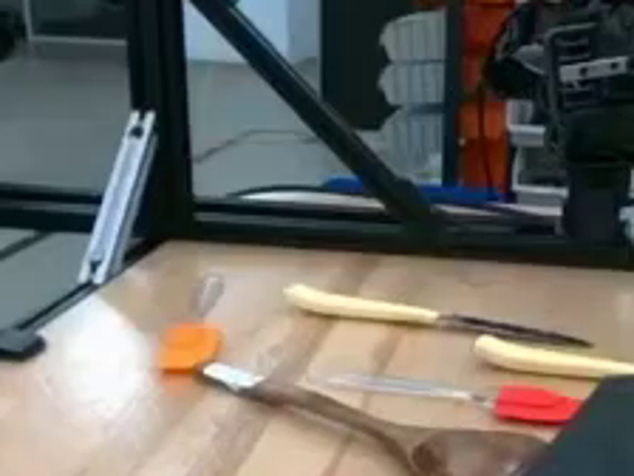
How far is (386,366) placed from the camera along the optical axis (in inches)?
22.32

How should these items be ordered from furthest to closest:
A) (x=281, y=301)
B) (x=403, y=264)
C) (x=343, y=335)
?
1. (x=403, y=264)
2. (x=281, y=301)
3. (x=343, y=335)

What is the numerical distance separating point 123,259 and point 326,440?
0.326 metres

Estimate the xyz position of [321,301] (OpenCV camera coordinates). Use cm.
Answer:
(0.6, 4.5, 66.1)

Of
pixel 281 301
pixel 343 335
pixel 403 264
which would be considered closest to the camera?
pixel 343 335

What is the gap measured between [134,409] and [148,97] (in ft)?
1.049

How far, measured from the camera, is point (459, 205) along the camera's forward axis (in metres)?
0.831

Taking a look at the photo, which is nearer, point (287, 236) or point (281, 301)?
point (281, 301)

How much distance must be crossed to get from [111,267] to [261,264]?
10.8 centimetres

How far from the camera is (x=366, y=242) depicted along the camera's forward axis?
2.540 feet

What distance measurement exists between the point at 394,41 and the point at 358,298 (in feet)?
7.182

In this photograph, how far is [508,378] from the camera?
543 mm

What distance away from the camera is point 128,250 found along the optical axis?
789mm

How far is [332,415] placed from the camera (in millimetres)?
501

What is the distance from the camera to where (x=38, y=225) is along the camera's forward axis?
2.779ft

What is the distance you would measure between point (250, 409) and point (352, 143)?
28.9 centimetres

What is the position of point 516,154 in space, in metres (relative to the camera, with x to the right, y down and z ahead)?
(0.534, -0.225, 2.422)

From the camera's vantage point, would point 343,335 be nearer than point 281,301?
Yes

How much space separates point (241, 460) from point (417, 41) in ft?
7.829

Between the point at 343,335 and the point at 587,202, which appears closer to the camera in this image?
the point at 343,335

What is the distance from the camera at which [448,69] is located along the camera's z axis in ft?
8.757

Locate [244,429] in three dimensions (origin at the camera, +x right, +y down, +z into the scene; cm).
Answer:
(-3.5, 10.0, 50.2)

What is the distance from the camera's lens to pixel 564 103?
0.574m
